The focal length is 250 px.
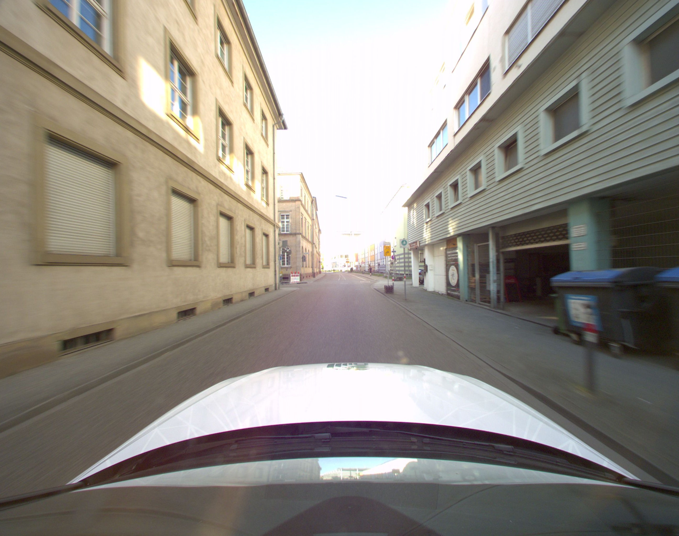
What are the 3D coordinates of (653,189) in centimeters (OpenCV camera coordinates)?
(590, -146, 485)

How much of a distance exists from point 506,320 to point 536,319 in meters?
0.94

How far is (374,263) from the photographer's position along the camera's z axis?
65301mm

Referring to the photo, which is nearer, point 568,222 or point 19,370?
point 19,370

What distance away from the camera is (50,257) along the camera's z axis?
420 centimetres

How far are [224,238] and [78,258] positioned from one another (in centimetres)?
618

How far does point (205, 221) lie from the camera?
352 inches

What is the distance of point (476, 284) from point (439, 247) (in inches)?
189

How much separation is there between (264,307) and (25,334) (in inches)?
297

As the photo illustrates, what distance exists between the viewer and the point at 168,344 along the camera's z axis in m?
5.89

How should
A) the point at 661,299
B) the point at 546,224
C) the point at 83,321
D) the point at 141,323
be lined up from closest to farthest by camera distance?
the point at 661,299, the point at 83,321, the point at 141,323, the point at 546,224

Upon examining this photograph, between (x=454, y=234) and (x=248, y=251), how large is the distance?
34.4ft

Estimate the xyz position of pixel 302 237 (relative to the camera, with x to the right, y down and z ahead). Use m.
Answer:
(-5.51, -3.73, 33.46)

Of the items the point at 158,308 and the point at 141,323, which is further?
the point at 158,308

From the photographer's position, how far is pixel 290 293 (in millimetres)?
17126

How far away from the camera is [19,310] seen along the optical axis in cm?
382

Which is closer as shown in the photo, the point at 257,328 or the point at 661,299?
the point at 661,299

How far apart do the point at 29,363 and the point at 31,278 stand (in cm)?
129

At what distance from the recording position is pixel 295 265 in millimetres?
32048

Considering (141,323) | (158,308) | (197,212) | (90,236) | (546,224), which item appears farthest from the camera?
(197,212)

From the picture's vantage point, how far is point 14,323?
3758mm

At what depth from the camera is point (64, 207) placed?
4.64 metres

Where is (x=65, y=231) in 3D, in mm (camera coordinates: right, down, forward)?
(-5066, -628, 4613)
